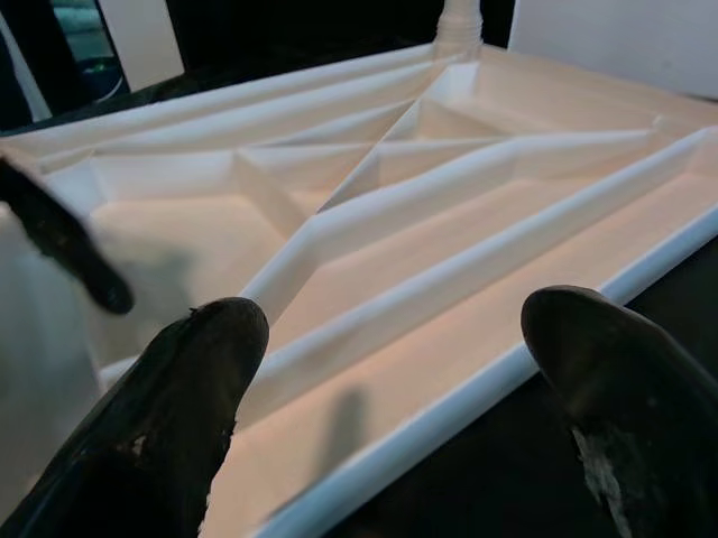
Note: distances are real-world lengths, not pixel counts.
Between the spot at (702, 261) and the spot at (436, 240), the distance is 13 cm.
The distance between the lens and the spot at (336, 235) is 22 cm.
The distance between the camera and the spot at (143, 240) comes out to 25 cm.
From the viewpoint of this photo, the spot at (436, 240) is 23 cm away.
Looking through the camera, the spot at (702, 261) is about 22 cm away.
